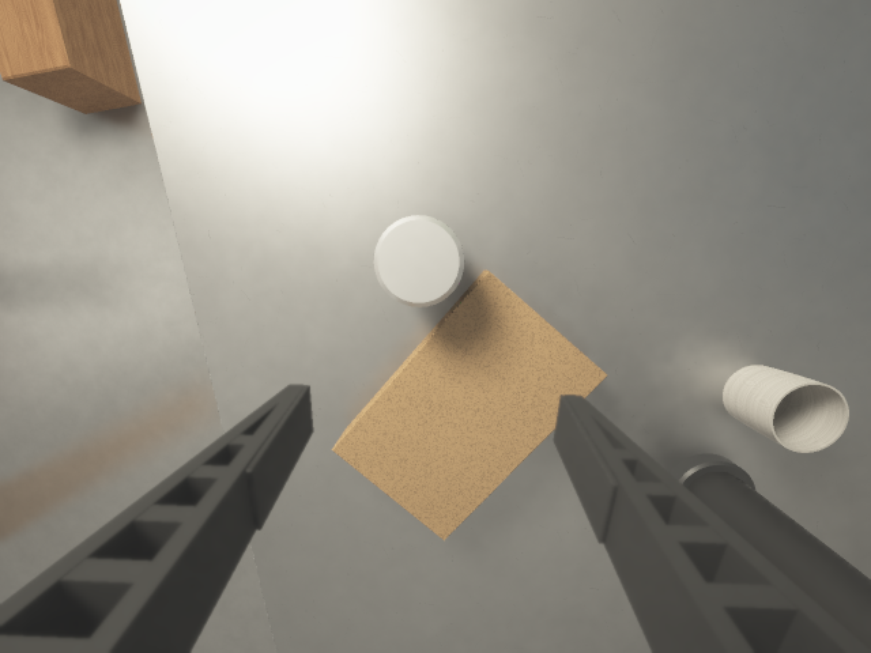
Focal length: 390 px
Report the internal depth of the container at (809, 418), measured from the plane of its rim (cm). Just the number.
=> 6.6
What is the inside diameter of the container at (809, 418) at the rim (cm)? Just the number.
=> 6.5
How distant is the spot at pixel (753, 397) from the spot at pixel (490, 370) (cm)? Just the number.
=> 26.2
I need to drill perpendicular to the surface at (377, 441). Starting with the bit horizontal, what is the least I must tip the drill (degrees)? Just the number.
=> 90
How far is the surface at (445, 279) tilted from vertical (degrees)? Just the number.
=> 88
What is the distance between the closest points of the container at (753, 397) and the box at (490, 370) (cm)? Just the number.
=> 14.9
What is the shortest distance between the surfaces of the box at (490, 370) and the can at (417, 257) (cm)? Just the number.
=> 1.5
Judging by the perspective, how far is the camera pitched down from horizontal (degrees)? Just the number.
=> 80
